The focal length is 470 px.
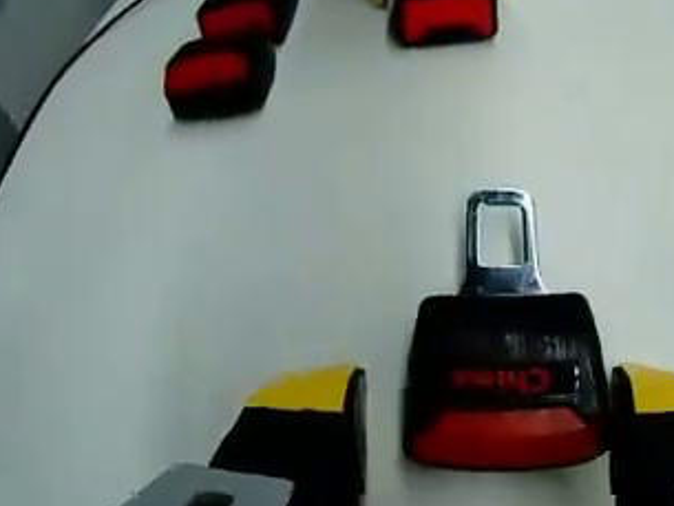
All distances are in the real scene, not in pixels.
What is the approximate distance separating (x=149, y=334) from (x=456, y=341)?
0.117m

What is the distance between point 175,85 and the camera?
8.23 inches

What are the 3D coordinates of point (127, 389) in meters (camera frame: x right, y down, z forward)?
(-0.081, 0.053, 0.159)

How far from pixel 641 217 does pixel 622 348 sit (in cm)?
5.2

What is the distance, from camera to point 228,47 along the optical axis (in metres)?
0.202

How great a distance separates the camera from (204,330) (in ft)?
0.541

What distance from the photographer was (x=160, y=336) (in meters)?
0.168

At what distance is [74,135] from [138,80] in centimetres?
5.6

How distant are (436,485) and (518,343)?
0.163 ft

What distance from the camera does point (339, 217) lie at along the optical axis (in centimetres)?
17.6

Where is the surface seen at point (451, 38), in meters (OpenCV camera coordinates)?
(0.054, -0.106, 0.210)

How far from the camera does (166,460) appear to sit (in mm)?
142

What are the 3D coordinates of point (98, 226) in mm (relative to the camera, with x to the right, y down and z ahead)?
(-118, -7, 208)

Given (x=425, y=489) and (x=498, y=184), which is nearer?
(x=425, y=489)

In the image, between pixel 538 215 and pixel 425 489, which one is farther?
pixel 538 215

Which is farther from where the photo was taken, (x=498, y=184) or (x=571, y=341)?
(x=498, y=184)

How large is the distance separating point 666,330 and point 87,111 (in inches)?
12.92

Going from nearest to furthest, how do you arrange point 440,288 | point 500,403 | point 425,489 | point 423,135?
1. point 500,403
2. point 425,489
3. point 440,288
4. point 423,135

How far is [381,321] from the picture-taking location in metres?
0.151

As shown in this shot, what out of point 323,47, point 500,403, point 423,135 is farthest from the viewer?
point 323,47

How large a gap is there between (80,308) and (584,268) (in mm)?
202

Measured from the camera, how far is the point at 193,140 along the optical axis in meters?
0.222

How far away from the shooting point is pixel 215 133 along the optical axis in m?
0.220
